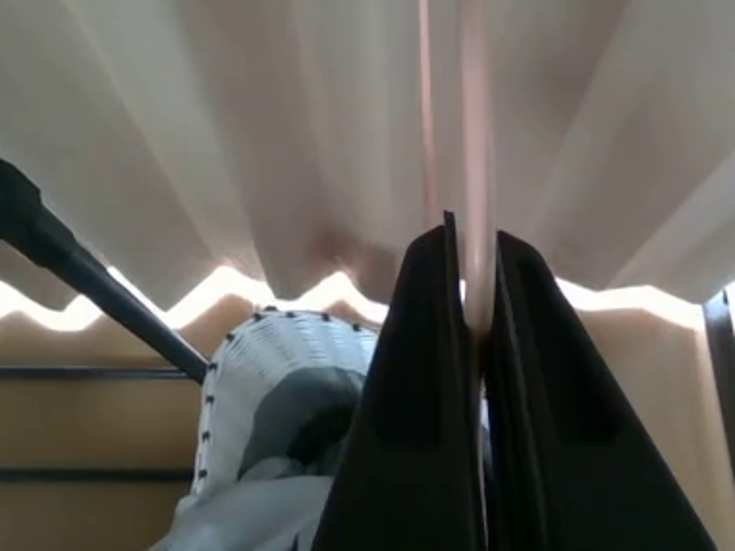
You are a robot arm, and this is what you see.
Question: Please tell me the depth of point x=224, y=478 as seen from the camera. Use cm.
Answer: 64.8

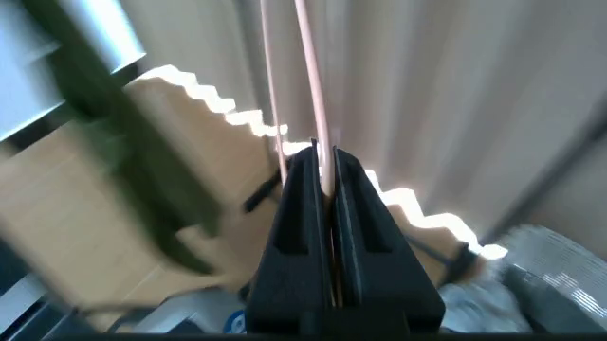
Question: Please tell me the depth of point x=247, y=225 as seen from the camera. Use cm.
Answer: 115.1

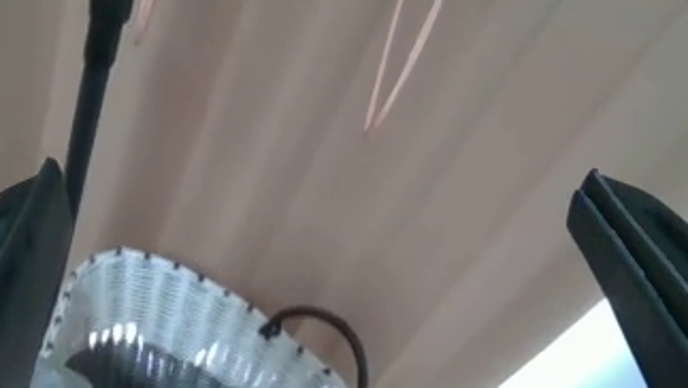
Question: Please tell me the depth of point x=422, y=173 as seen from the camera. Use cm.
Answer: 102.7

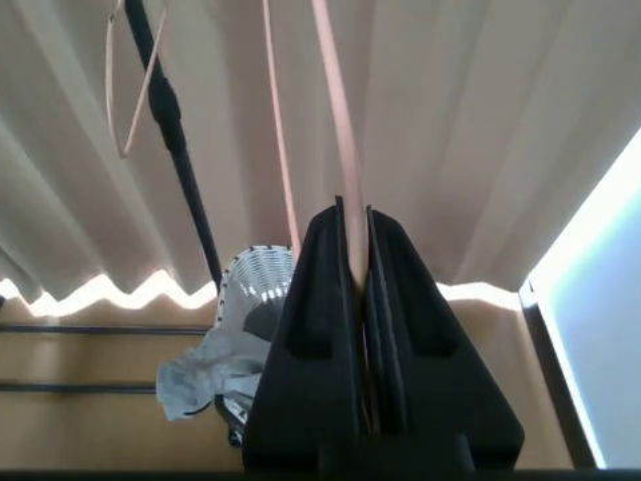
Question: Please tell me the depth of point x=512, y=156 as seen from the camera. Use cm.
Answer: 91.5

